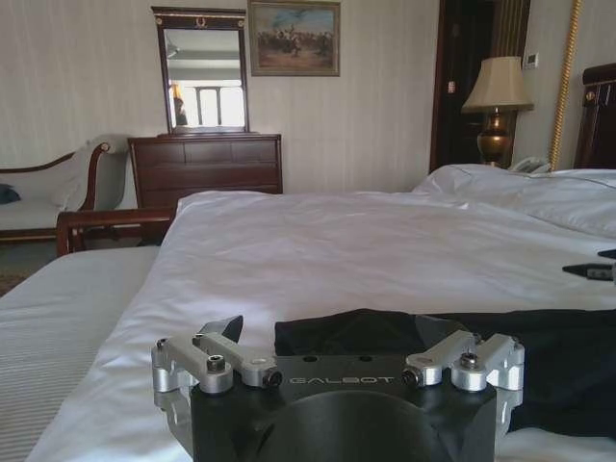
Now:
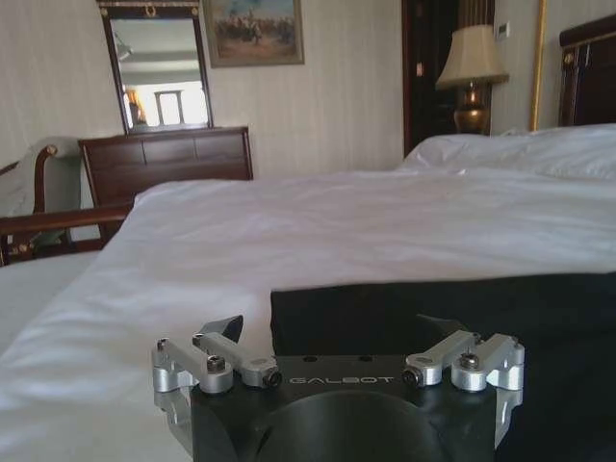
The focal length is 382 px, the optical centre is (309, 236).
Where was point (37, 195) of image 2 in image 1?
[89, 187]
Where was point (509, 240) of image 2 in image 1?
[466, 282]
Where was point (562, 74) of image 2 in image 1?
[583, 110]
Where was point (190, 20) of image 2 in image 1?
[235, 31]
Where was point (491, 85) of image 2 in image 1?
[516, 111]
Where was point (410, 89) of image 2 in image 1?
[440, 107]
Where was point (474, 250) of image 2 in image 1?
[436, 289]
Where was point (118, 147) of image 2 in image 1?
[162, 146]
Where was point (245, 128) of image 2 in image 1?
[279, 136]
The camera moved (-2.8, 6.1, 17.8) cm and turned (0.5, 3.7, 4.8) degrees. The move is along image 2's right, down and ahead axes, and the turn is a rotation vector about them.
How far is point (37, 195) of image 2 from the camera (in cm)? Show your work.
Match in image 1: (89, 187)
Lens distortion: small
Corrected for the turn = (89, 187) rotated by (-0.5, -3.7, -4.8) degrees = (52, 209)
Shift in x = 52 - 37 = 15 px
Pixels from centre = 52 - 309 = -257 px
Depth = (focal length * move right - pixels from centre * move ahead) / shift = (382 * (-2.8) - (-257) * 17.8) / 15 = (-1069.6 - (-4574.6)) / 15 = 3505 / 15 = 233.7 cm
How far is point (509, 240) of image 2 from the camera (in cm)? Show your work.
Match in image 1: (466, 282)
Lens distortion: small
Corrected for the turn = (466, 282) rotated by (-0.5, -3.7, -4.8) degrees = (441, 272)
Shift in x = 441 - 509 = -68 px
Pixels from centre = 441 - 309 = 132 px
Depth = (focal length * move right - pixels from centre * move ahead) / shift = (382 * (-2.8) - 132 * 17.8) / (-68) = (-1069.6 - 2349.6) / (-68) = -3419.2 / (-68) = 50.3 cm
